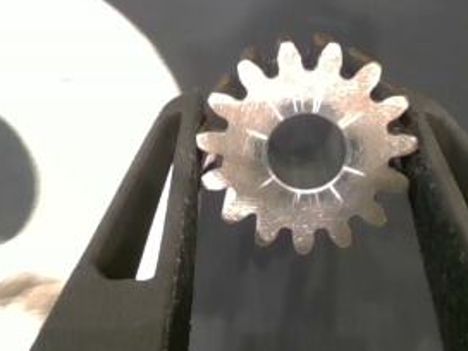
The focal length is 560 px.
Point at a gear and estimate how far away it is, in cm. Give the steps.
Position in the image: (298, 203)
Opposite edges: (285, 228), (332, 43)
Size in the image = sqrt((332 - 285)^2 + (228 - 43)^2) = 191 px
True size: about 3.6 cm
Depth = focal length * true size / size in the image = 560 * 3.6 / 191 = 10.6 cm
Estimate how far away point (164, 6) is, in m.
0.18
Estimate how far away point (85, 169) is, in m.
0.18
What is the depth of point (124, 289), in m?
0.07
